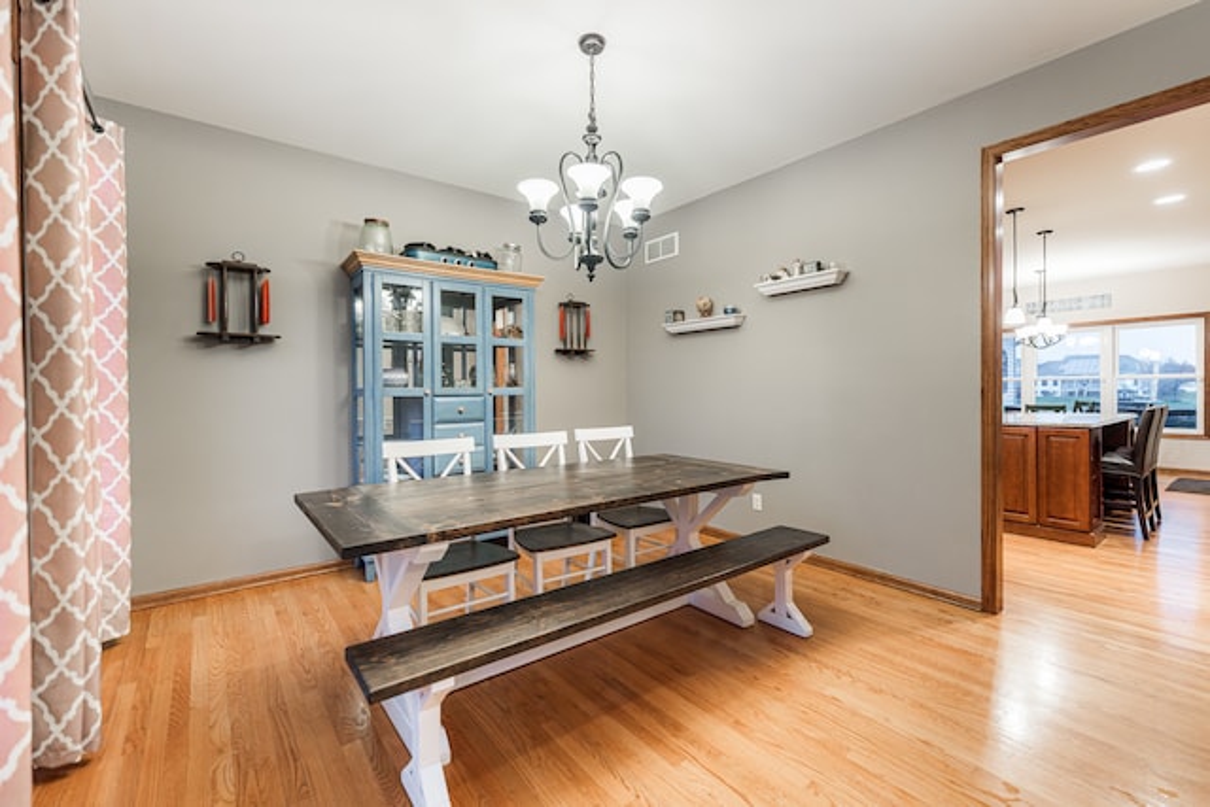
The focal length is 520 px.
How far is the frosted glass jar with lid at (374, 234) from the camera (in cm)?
310.0
